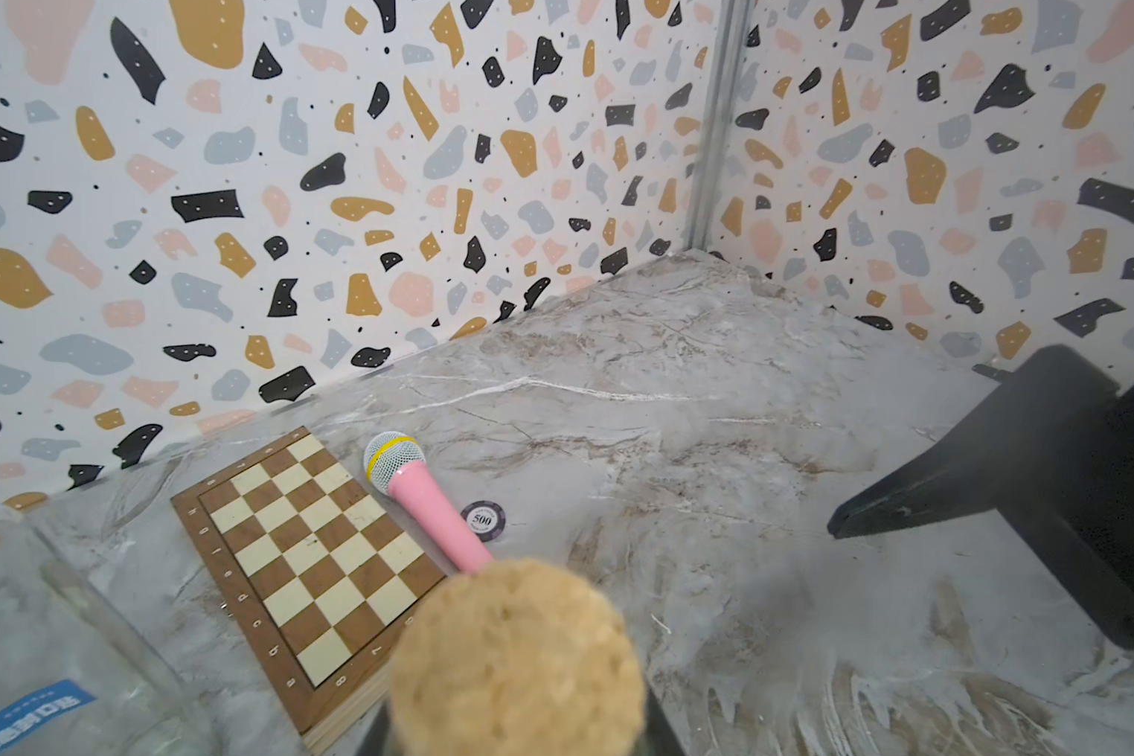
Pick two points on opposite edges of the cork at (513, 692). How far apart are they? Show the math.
True size ≈ 3.5 cm
Opposite edges: (391, 692), (644, 692)
Apparent size = 644 − 391 = 253 px
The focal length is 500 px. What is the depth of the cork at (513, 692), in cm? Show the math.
Distance = focal length × true size / apparent size = 500 × 3.5 / 253 = 6.9 cm
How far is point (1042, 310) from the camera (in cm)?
52.8
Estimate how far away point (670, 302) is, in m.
0.695
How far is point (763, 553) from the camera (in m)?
0.399
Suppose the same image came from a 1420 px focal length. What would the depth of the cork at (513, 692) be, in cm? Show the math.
Distance = focal length × true size / apparent size = 1420 × 3.5 / 253 = 19.6 cm
